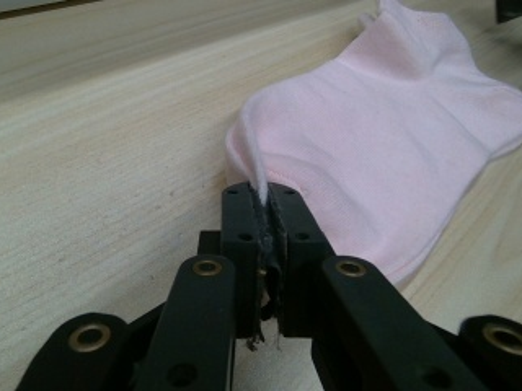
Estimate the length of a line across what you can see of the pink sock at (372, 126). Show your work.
True span ~ 7.8 cm
Endpoints: (308, 73), (459, 198)
Span in the image = sqrt((459 - 308)**2 + (198 - 73)**2) = 196 px
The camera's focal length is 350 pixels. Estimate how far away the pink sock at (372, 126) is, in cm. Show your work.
Distance = focal length * true span / span in the image = 350 * 7.8 / 196 = 13.9 cm
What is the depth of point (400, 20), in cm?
17.3
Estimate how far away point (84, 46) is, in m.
0.143
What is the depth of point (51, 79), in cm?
13.1
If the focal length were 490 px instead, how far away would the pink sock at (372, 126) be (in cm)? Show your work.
Distance = focal length * true span / span in the image = 490 * 7.8 / 196 = 19.5 cm
